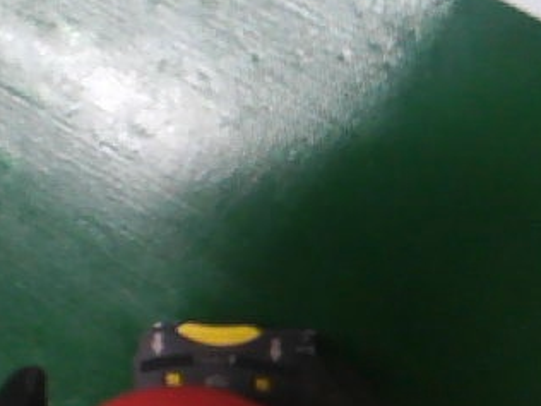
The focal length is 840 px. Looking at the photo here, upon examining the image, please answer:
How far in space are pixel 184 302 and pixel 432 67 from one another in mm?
66

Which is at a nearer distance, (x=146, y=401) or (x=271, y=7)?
(x=146, y=401)

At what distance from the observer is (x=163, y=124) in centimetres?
16.7

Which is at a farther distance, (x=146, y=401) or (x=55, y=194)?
(x=55, y=194)

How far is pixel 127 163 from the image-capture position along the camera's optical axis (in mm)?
168

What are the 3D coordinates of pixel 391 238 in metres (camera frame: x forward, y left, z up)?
(0.168, -0.023, -0.007)

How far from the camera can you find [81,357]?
0.554 ft

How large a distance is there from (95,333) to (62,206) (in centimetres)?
2.7

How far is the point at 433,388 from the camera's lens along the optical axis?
16.9 cm

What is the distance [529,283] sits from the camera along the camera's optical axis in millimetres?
168

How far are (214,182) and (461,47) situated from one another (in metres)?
0.053

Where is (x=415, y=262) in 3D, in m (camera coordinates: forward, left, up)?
(0.168, -0.028, -0.012)

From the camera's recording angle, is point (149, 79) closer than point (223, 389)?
No

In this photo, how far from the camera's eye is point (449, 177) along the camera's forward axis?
0.548 feet

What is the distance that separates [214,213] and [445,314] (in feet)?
0.159

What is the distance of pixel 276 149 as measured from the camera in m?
0.167

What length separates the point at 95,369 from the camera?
0.554 feet

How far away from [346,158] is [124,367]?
6.1cm

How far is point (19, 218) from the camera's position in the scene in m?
0.168

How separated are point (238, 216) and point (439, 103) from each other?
44 mm

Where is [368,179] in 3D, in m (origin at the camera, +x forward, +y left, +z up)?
(0.167, -0.019, 0.005)
